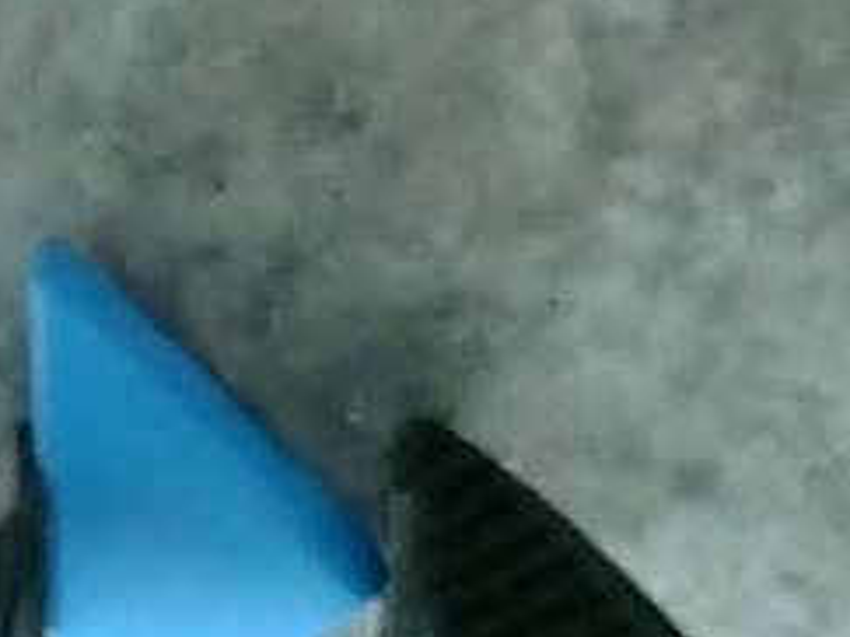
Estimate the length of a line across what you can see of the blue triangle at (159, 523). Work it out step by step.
Real size: about 2.2 cm
Opposite edges: (48, 529), (352, 514)
Size in pixels = sqrt((352 - 48)^2 + (529 - 514)^2) = 304 px
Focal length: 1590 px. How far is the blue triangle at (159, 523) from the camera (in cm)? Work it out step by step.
Depth = focal length * real size / size in pixels = 1590 * 2.2 / 304 = 11.5 cm
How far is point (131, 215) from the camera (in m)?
0.106
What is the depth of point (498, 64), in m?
0.100
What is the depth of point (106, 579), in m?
0.112
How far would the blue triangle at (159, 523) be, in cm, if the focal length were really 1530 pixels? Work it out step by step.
Depth = focal length * real size / size in pixels = 1530 * 2.2 / 304 = 11.1 cm
